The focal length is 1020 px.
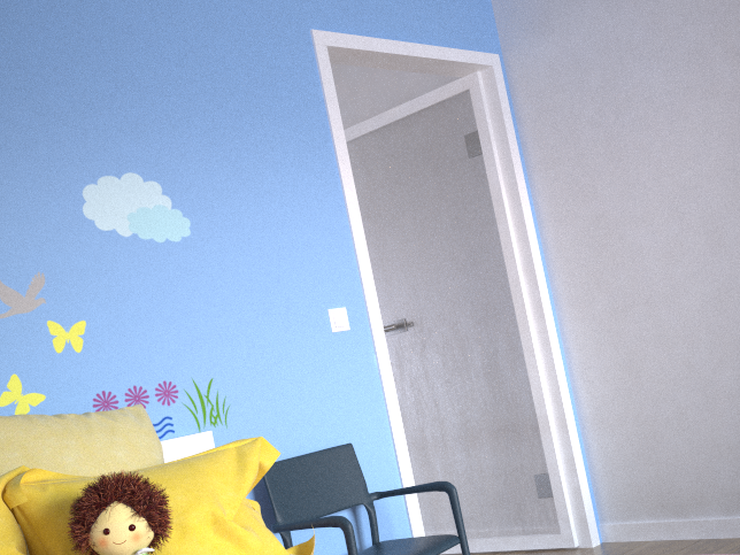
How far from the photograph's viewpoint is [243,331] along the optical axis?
3.23m

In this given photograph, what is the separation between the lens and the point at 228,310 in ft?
10.5

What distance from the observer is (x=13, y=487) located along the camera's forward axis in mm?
2082

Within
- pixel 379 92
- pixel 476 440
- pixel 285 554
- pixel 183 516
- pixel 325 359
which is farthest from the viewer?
pixel 379 92

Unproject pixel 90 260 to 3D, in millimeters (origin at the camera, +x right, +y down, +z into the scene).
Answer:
(-788, -46, 2947)

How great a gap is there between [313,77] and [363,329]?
0.91 meters

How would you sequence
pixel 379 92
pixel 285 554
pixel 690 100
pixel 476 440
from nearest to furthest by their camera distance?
1. pixel 285 554
2. pixel 690 100
3. pixel 476 440
4. pixel 379 92

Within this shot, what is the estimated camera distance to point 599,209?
4.11 meters

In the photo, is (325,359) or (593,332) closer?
(325,359)

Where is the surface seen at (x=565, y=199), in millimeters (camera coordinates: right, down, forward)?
(819, -326, 4229)

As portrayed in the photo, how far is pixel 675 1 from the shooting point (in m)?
3.80

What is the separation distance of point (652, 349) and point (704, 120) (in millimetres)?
910

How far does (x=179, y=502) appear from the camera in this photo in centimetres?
217

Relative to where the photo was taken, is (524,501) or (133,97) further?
(524,501)

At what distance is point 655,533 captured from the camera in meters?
4.00

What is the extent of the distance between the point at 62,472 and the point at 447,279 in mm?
2488

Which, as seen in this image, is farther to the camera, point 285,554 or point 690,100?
point 690,100

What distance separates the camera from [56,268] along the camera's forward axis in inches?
113

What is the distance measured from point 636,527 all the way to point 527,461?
0.54m

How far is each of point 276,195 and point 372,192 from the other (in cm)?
146

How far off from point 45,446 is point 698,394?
8.12 feet

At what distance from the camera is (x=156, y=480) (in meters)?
2.04

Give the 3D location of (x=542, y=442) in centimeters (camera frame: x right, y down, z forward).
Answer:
(73, 70, 425)
